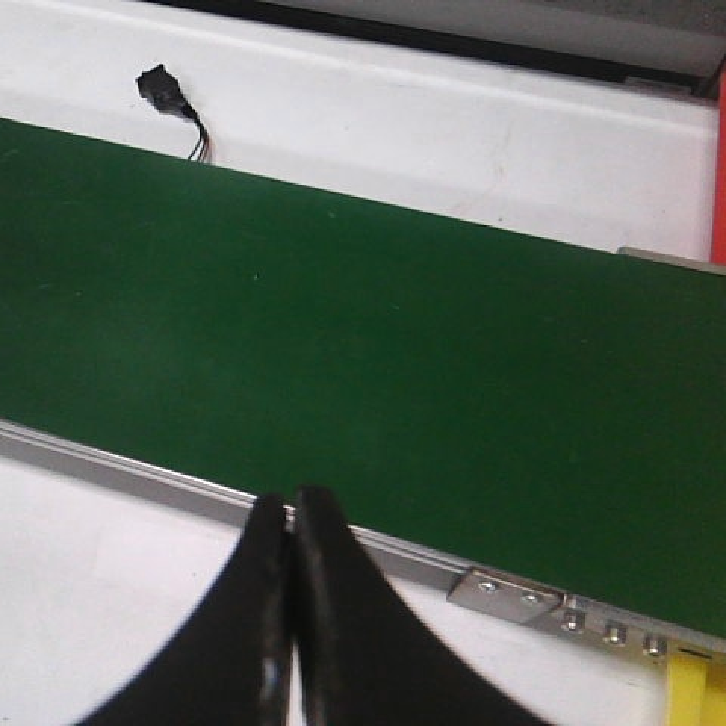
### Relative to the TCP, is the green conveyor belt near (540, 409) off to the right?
Yes.

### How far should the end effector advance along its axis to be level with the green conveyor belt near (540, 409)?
16.2 cm.

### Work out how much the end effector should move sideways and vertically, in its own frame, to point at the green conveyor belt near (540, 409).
Right 9.7 cm and down 5.3 cm.

